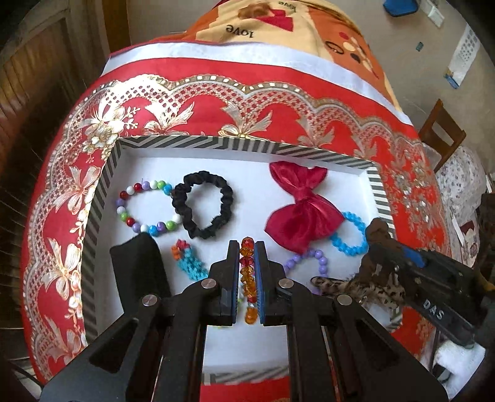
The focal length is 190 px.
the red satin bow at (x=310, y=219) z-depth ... 18.1 cm
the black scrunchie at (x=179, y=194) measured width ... 5.7 cm
